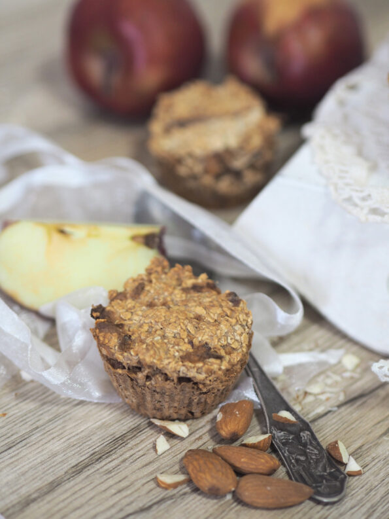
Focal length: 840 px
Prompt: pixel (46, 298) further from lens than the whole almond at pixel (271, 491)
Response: Yes

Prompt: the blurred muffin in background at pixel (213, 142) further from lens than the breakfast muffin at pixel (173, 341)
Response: Yes

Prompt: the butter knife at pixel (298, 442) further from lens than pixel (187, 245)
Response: No

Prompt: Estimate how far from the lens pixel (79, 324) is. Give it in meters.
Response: 0.293

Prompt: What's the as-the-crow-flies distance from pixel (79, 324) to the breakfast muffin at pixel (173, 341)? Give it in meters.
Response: 0.044

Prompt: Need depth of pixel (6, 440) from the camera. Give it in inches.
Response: 11.0

